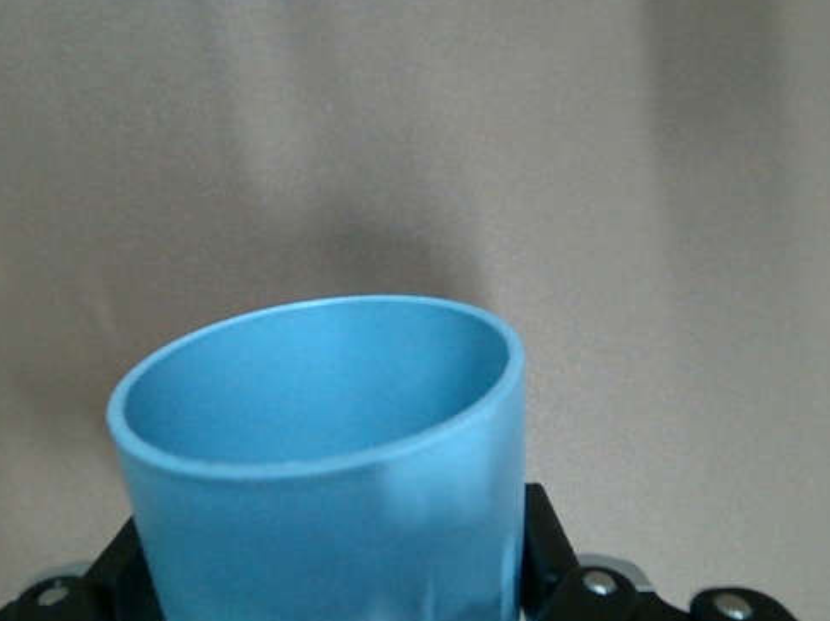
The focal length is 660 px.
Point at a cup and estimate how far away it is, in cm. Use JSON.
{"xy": [308, 512], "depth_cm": 9.7}
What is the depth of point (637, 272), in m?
0.19
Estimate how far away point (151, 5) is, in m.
0.16
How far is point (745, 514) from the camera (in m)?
0.20
